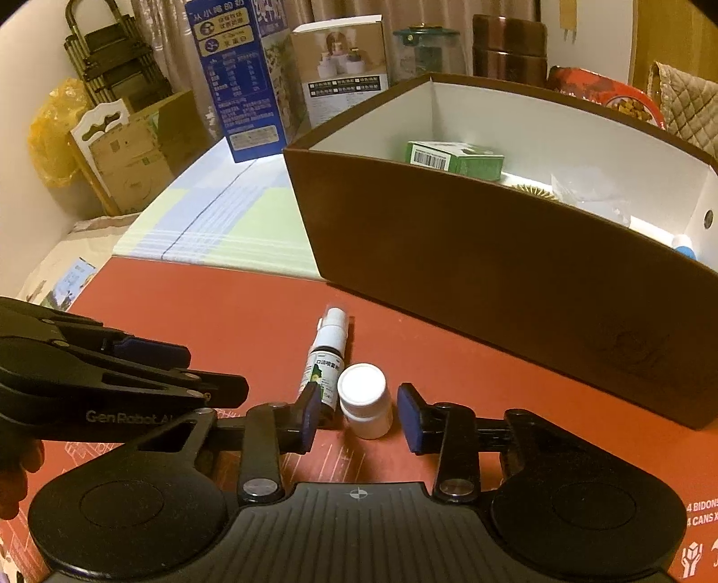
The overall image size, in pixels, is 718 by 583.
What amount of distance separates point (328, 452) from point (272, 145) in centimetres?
43.7

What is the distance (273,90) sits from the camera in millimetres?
381

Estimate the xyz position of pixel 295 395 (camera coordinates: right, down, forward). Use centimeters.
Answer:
(-4.2, 5.6, 21.7)

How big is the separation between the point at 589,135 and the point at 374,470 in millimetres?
365

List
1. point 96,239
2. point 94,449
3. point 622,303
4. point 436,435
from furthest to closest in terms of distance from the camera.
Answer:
point 96,239 > point 94,449 > point 622,303 > point 436,435

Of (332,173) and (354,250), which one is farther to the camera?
(354,250)

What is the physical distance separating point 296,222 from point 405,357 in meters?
0.195

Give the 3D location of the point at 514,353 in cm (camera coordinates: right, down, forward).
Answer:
(10.7, 2.9, 21.2)

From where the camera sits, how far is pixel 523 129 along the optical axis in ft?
0.965

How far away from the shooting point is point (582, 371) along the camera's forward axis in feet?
0.586

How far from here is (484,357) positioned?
8.46 inches

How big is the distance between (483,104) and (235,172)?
1.159ft

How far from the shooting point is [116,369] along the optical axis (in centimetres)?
9.8

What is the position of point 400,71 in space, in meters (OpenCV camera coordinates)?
(0.063, -0.353, 0.399)

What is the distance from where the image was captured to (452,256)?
178 millimetres

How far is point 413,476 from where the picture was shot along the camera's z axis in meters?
0.172

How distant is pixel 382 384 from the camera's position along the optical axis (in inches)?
6.36

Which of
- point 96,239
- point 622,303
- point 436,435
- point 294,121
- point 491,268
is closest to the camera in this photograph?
point 436,435

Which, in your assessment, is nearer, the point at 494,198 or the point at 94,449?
the point at 494,198

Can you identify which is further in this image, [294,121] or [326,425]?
[294,121]

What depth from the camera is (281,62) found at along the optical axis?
40.6 cm

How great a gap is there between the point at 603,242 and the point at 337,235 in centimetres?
16.2

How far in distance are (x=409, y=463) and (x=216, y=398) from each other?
11.2 cm
